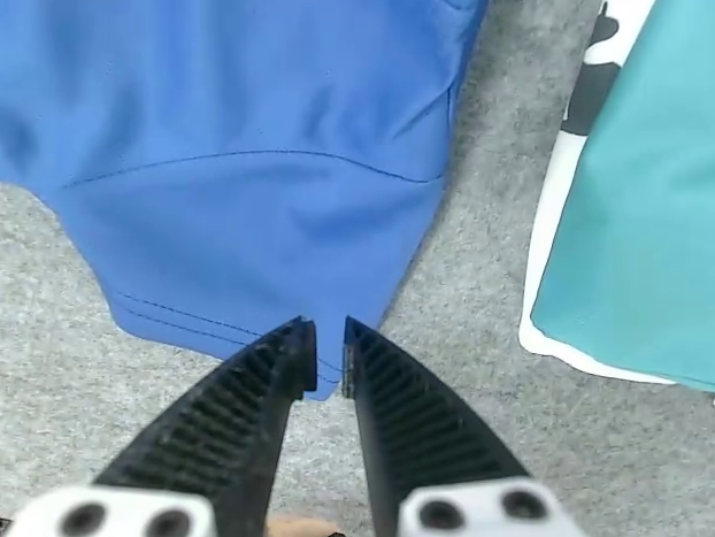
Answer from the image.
[INFO] the surface at (140, 463) compared to the surface at (622, 323), nearer: the surface at (140, 463)
